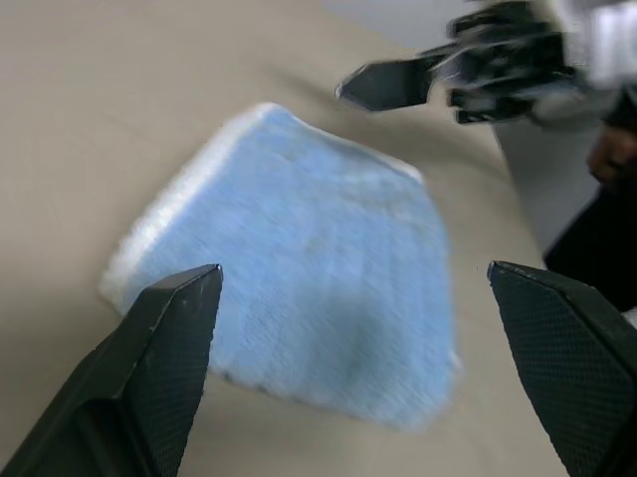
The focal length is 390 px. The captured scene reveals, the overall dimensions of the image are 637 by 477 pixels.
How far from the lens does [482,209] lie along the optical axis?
0.979ft

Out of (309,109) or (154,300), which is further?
(309,109)

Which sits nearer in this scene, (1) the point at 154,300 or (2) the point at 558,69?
(1) the point at 154,300

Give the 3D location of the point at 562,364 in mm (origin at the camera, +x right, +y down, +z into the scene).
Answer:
(45, 23, 72)

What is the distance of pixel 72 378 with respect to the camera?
0.060 m

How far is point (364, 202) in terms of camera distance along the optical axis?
0.776 feet

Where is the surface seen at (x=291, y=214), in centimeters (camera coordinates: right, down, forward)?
(-1.4, -1.3, 19.8)

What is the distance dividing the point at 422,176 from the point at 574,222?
631 millimetres

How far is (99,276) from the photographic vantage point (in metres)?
0.144

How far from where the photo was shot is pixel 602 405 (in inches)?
2.47

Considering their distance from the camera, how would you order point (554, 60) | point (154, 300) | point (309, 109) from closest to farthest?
point (154, 300)
point (554, 60)
point (309, 109)

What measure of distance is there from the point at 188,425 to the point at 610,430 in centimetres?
7.4

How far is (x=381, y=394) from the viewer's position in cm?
15.0

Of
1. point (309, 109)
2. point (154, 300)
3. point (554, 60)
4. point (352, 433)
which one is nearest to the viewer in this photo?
point (154, 300)

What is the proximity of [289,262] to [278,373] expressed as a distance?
0.051 metres

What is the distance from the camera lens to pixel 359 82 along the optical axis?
23.1cm

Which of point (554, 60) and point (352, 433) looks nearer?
point (352, 433)

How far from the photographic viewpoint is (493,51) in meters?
0.210

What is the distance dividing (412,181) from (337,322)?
0.155 m

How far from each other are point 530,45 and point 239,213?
17.7 centimetres

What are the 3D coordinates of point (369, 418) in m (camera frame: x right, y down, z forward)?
(0.019, 0.065, 0.143)

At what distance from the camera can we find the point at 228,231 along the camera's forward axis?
0.172m

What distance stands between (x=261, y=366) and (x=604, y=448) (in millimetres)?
100
